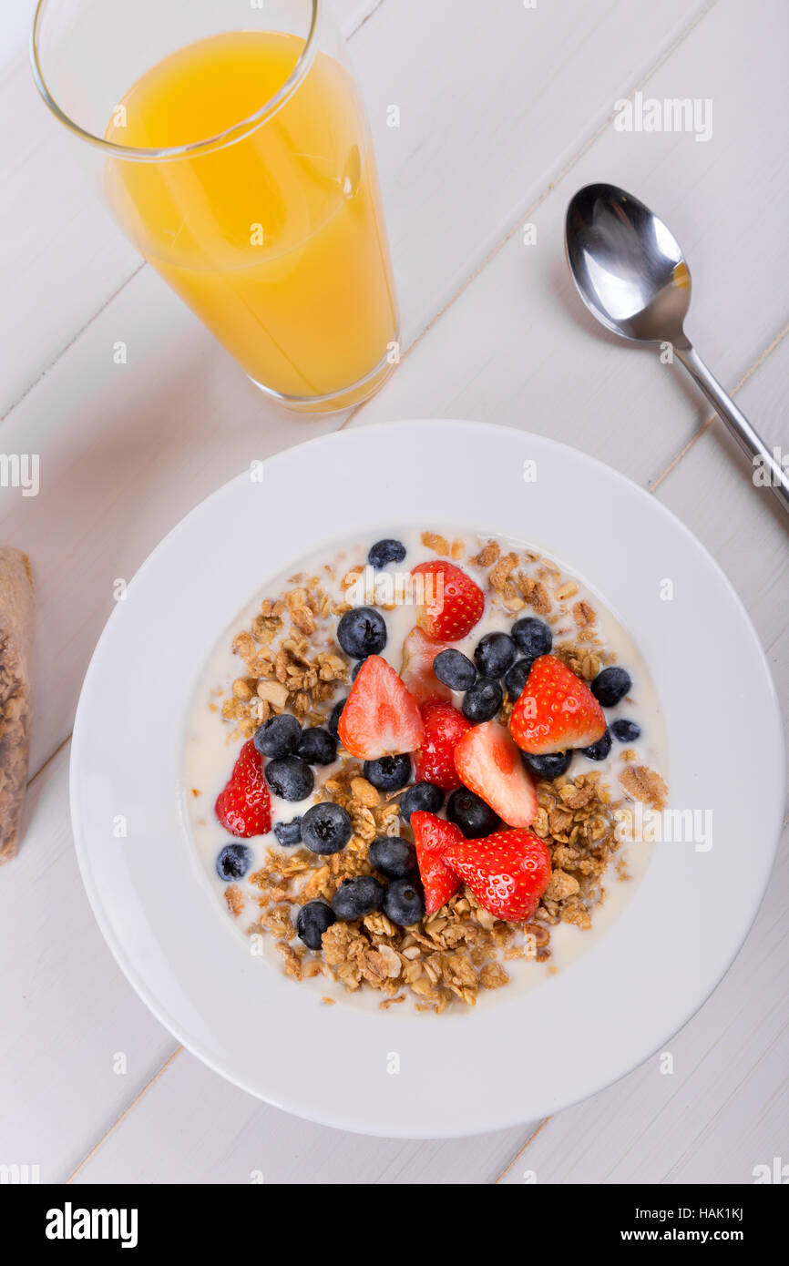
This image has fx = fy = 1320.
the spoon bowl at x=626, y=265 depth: 45 centimetres.
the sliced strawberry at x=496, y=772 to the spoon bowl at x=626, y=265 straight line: 18 centimetres.
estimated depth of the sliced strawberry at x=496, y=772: 40 centimetres.
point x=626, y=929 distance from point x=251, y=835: 12 centimetres.
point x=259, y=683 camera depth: 42 centimetres.
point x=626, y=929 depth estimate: 41 centimetres.
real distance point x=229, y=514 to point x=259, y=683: 5 centimetres.
